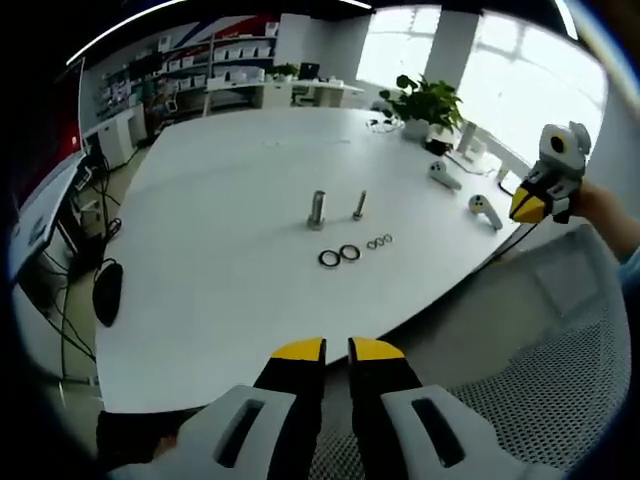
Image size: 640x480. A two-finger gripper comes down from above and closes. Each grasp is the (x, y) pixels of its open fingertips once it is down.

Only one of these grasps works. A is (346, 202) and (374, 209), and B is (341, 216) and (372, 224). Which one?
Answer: A

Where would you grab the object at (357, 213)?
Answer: [[348, 203], [371, 207]]

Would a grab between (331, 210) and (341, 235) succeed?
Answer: No

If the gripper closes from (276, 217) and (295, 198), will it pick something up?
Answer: No

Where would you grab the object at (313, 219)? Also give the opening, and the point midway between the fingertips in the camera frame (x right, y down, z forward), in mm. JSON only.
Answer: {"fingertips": [[302, 208], [332, 211]], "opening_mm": 50, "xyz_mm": [-26, -56, 347]}

